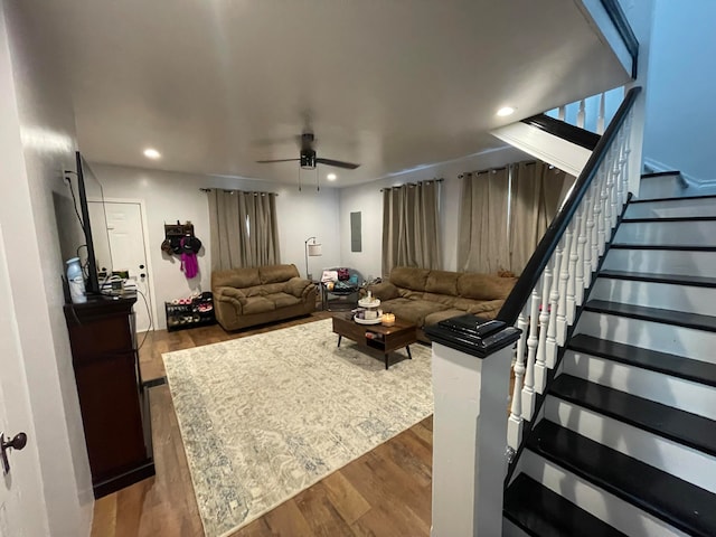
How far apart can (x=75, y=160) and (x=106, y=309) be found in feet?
4.42

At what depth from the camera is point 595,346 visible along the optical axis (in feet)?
5.09

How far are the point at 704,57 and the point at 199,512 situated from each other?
5.12 meters

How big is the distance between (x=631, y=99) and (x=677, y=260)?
116cm

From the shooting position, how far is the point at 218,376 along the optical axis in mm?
3182

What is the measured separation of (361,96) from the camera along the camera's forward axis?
2385 millimetres

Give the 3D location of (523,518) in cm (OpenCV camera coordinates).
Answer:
(66, 100, 119)

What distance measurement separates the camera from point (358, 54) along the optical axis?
183 centimetres

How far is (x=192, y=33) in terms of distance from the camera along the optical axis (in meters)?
1.60

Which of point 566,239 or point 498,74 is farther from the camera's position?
point 498,74

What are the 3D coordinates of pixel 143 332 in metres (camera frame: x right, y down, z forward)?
(-3.44, 1.03, 4.76)

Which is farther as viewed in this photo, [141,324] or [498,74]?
[141,324]

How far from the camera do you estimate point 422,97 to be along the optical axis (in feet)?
7.95

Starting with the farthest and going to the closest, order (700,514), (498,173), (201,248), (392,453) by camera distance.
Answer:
(201,248) → (498,173) → (392,453) → (700,514)

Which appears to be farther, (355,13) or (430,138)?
(430,138)

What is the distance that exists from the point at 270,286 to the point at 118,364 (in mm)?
3733

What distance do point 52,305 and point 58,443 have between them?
585mm

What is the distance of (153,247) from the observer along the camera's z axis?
4.84 metres

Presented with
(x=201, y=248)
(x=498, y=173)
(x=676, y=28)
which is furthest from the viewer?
(x=201, y=248)

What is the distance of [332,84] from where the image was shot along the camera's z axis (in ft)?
7.14

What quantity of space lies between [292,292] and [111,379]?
365cm

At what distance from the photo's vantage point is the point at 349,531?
5.00ft

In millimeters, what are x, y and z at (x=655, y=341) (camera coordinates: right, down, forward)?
(1497, 369, 1495)
